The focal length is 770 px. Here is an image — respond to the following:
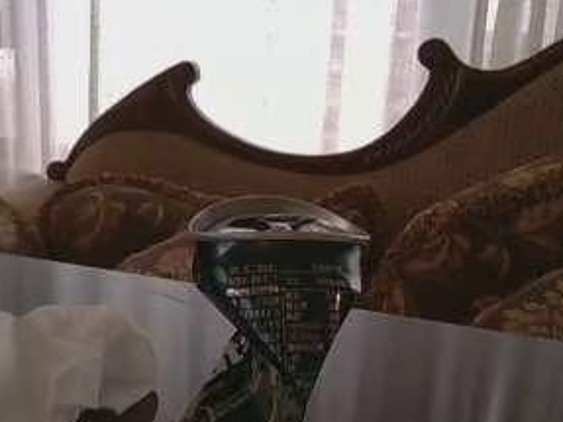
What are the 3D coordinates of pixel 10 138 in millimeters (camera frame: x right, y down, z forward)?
(-914, -244, 2571)

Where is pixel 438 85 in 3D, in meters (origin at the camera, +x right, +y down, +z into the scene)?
(0.318, -0.253, 1.607)

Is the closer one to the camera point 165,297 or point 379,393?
point 379,393

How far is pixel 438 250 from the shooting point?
1.36 m

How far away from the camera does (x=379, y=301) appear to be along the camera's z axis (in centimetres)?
137.4

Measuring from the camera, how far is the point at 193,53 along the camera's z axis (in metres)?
2.30

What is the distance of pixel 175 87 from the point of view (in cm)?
175.7

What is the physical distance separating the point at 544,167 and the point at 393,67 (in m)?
0.89

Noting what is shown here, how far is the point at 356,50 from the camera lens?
2.19 metres

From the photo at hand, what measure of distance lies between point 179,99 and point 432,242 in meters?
0.70

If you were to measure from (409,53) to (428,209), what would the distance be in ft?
2.81

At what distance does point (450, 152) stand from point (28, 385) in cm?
138.0

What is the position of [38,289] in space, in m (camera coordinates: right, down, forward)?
(-0.150, 0.048, 0.464)

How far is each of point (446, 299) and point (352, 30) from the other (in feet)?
3.55

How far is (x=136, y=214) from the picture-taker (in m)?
1.53

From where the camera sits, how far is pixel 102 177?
63.08 inches

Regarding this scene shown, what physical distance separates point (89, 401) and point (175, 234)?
1.20m

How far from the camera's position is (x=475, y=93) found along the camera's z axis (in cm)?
158.7

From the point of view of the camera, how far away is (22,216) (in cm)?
155.5
